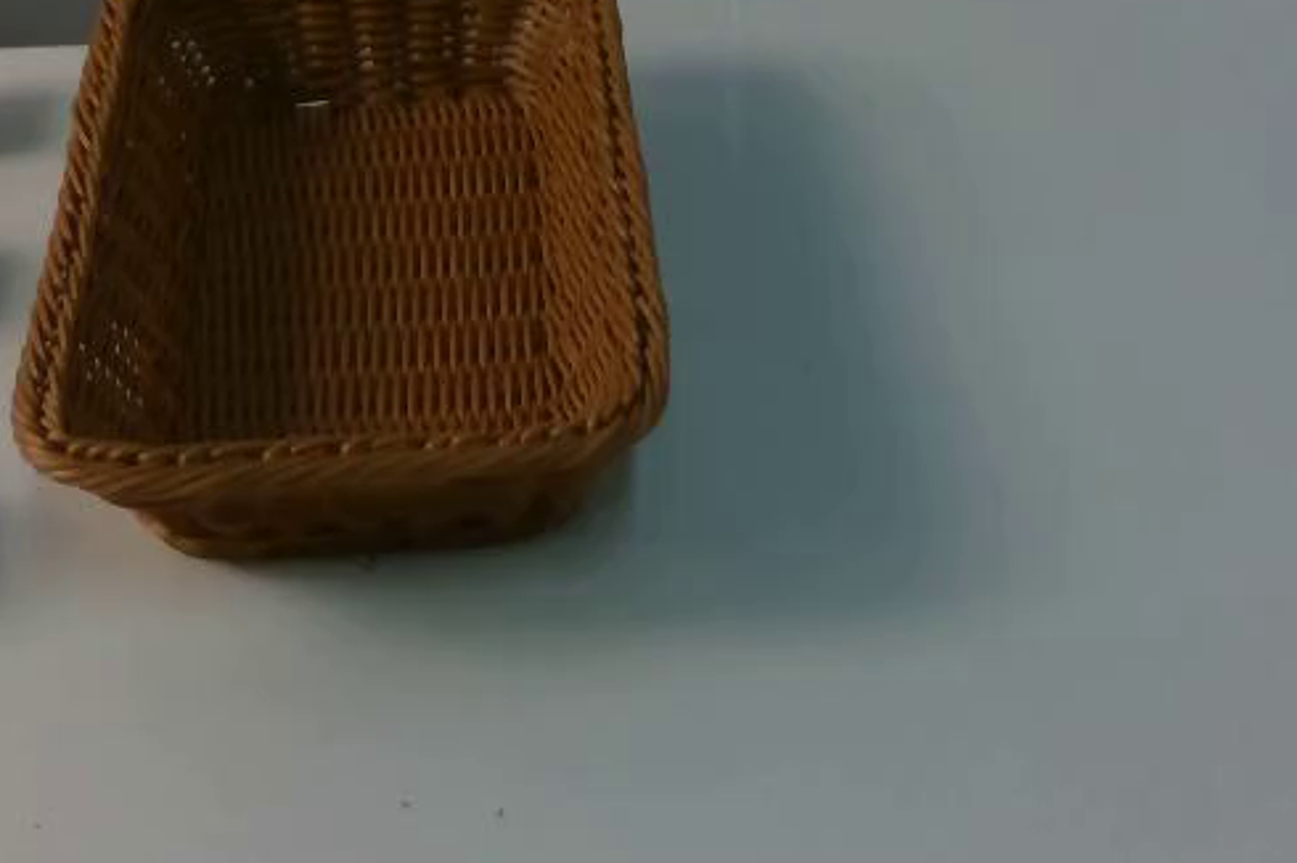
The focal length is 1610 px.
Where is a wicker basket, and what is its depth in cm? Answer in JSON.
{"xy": [348, 316], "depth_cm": 59.7}
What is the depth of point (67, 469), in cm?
46.6
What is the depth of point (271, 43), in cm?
66.5
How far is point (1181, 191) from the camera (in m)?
0.63
